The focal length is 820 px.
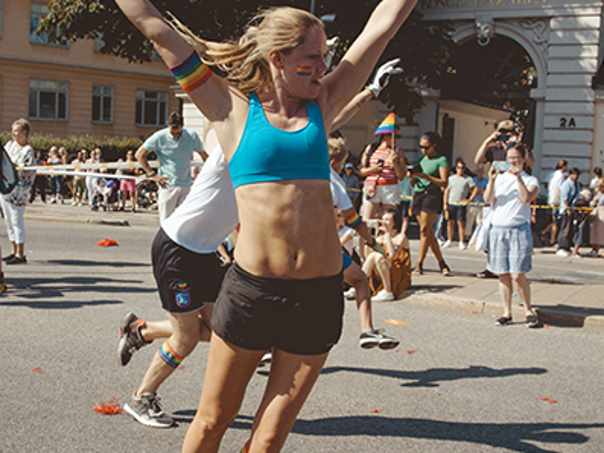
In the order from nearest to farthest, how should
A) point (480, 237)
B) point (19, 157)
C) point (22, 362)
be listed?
point (22, 362) → point (480, 237) → point (19, 157)

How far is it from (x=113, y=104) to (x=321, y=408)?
40.2 meters

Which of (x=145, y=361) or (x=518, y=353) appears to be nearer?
(x=145, y=361)

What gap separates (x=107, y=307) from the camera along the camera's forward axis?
8581mm

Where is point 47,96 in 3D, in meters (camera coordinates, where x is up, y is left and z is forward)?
(6.64, 12.90, 40.57)

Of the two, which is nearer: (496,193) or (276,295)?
(276,295)

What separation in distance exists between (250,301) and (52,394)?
2.94m

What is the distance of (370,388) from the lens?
6.09m

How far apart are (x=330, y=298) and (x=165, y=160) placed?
585 cm

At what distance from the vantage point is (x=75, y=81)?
4140 centimetres

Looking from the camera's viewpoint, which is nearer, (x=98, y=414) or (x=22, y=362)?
(x=98, y=414)

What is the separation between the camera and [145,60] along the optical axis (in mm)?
23324

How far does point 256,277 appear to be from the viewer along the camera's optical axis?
9.91 ft

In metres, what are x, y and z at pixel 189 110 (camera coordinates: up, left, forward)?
(4.64, 4.52, 32.59)

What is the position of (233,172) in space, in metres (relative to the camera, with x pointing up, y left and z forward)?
(0.21, 0.27, 3.14)

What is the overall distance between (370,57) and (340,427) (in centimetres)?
259

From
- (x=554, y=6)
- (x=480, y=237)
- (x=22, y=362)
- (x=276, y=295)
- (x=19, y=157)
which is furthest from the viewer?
(x=554, y=6)

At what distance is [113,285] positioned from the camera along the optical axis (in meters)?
10.2

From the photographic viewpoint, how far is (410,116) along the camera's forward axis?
27197 mm

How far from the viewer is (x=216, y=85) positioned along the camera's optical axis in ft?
10.2

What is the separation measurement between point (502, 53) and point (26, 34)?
22722 mm

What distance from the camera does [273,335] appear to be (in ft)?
9.78

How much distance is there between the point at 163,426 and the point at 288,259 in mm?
2261
